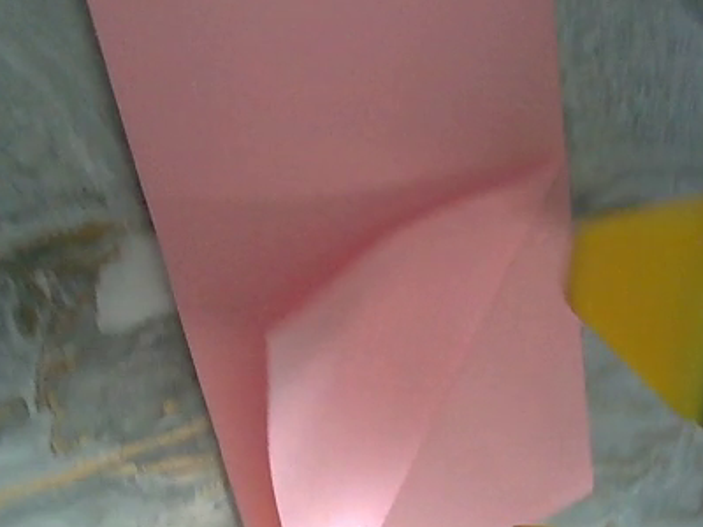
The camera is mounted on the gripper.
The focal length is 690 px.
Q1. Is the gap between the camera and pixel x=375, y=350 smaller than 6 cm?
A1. No

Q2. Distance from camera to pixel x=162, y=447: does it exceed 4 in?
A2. Yes

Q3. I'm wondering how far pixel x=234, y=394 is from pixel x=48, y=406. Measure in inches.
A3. Straight line: 1.3 in.

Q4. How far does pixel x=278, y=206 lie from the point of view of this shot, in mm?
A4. Its depth is about 137 mm.

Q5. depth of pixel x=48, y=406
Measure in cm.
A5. That's 12.5 cm.

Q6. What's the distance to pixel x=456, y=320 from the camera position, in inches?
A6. That's 6.3 in.

